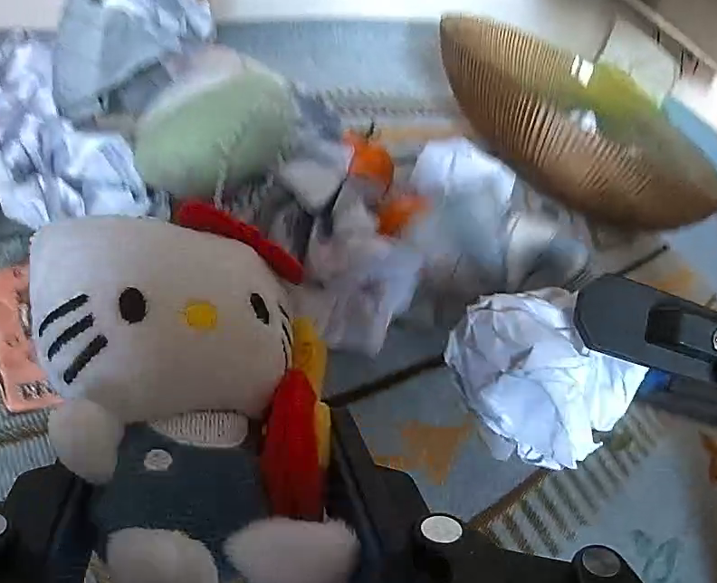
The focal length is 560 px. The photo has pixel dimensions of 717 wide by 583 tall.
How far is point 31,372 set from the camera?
12.2 cm

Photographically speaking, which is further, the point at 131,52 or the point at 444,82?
the point at 444,82

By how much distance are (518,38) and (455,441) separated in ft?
1.429

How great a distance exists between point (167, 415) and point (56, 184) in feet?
0.365

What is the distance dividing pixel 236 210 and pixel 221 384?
7.9 cm

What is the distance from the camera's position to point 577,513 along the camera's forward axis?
0.179 meters

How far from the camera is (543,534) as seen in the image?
0.167m

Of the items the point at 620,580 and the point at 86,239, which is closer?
the point at 620,580

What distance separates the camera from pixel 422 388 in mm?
197

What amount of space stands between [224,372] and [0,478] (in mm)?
77

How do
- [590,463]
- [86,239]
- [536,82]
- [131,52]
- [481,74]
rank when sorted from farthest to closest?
[536,82] → [481,74] → [590,463] → [131,52] → [86,239]

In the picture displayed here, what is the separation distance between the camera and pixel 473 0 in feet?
1.706

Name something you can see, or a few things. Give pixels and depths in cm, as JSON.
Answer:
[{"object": "white cat plush", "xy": [167, 345], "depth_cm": 8.8}, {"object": "pink box", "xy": [18, 345], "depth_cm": 12.5}]

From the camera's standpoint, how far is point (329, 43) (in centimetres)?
43.7

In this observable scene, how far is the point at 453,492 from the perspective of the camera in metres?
0.168

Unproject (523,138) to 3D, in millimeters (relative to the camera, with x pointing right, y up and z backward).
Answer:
(109, 94, -335)

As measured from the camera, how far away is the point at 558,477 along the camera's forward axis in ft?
0.620

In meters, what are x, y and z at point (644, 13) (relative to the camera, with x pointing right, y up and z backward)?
(0.369, 0.316, -0.546)
